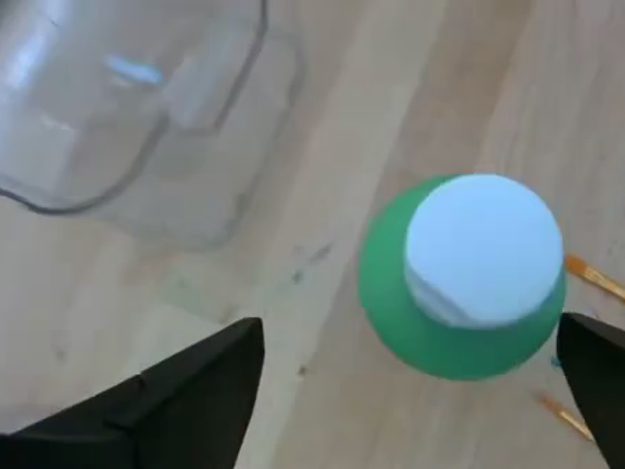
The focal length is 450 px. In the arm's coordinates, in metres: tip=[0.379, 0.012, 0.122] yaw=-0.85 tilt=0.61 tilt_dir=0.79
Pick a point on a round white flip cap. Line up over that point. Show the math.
Round white flip cap: pixel (483, 240)
Where the gripper would land: (407, 329)
Error right in the picture ≈ 0.015 m
Error up in the picture ≈ 0.015 m
Picture right, in the arm's axes = (cos(yaw), sin(yaw)) = (cos(-0.85), sin(-0.85)) = (0.660, -0.751)
Picture up, in the arm's axes = (-sin(yaw), cos(yaw)) = (0.751, 0.660)
Move = error right × picture right + error up × picture up = 0.015 × (0.660, -0.751) + 0.015 × (0.751, 0.660) = (0.021, -0.001) m
Goal = tip + move = (0.379, 0.012) + (0.021, -0.001) = (0.400, 0.011) m
Length of the move = √(0.021² + (-0.001)²) = 0.021 m
Lined up before moving (within 0.02 m)? 0.021 ≥ 0.02, so no
